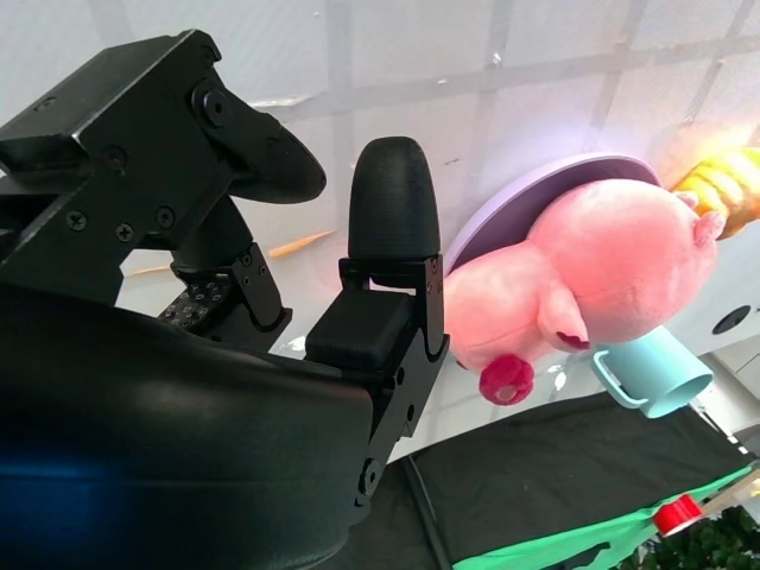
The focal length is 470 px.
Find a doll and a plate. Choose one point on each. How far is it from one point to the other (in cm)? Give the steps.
Doll: at (595, 279), depth ~ 28.6 cm
Plate: at (511, 195), depth ~ 30.1 cm
Gap in the image plane ~ 7.2 cm
Depth gap = 30.1 - 28.6 = 1.5 cm
Straight-line distance = sqrt(gap in the image plane**2 + depth gap**2) = sqrt(7.2**2 + 1.5**2) = 7.4 cm
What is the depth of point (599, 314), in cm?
29.6
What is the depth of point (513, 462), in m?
0.893
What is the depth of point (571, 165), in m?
0.305
